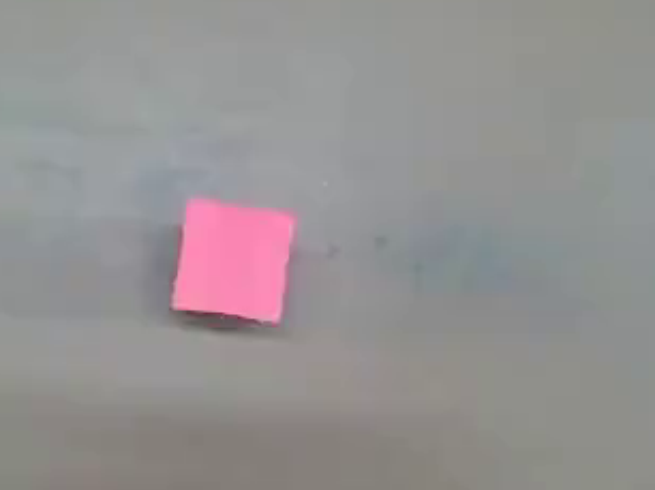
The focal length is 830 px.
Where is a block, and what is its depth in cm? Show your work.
Location: (234, 262)
Edge pixels: (225, 318), (242, 206)
Size in pixels = √((242 − 225)² + (318 − 206)²) = 113 px
Actual size ≈ 6.2 cm
Distance = focal length × actual size / size in pixels = 830 × 6.2 / 113 = 45.5 cm
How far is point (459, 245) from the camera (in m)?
0.58
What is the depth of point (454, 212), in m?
0.58
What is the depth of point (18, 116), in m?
0.56
